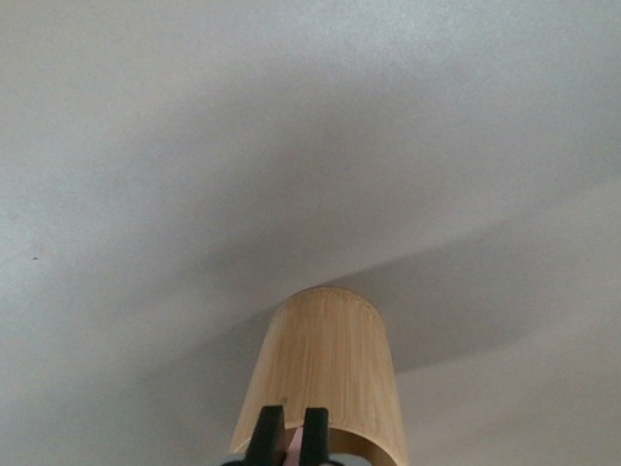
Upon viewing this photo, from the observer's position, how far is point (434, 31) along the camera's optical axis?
259 millimetres

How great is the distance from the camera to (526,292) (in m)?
0.303

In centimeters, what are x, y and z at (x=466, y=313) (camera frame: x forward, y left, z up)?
(31.1, -10.4, -5.4)

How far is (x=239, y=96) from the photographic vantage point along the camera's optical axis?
27.8 cm

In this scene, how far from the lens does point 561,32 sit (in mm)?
253

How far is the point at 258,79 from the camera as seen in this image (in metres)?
0.274

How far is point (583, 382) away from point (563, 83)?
20.3 cm

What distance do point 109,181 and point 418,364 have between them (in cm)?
23.6

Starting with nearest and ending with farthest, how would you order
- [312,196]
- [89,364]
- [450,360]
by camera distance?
[312,196]
[450,360]
[89,364]

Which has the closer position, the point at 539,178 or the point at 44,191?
the point at 539,178

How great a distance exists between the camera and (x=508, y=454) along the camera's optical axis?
1.133 feet

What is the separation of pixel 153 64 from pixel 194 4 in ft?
0.132

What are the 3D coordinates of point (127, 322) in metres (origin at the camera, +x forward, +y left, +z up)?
(0.333, 0.127, -0.063)

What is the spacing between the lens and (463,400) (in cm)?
33.3

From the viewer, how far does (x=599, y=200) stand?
0.280 meters

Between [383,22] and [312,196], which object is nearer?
[383,22]

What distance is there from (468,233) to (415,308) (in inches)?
2.39

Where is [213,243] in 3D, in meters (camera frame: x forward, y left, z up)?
(0.309, 0.062, -0.007)

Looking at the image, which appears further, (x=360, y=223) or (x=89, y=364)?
(x=89, y=364)

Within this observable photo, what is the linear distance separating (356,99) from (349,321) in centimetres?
12.7

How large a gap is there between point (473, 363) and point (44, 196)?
0.304 meters

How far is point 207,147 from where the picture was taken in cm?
28.9

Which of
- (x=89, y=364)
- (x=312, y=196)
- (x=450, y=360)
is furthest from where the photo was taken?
(x=89, y=364)
